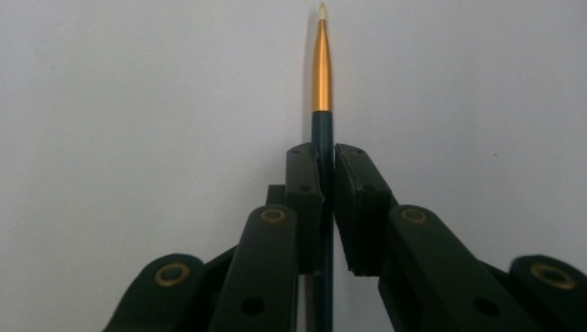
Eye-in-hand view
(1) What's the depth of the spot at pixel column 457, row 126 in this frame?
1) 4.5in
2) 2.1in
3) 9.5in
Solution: 1) 4.5in
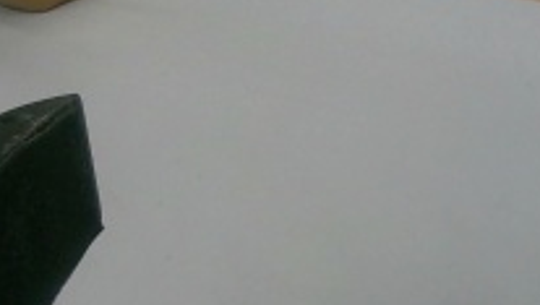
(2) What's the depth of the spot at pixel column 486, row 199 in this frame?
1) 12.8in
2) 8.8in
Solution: 2) 8.8in
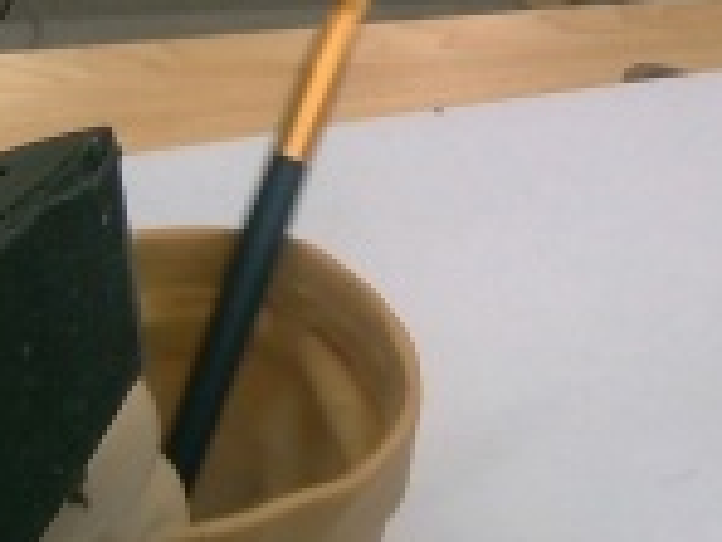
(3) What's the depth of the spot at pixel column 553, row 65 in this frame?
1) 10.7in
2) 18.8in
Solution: 2) 18.8in
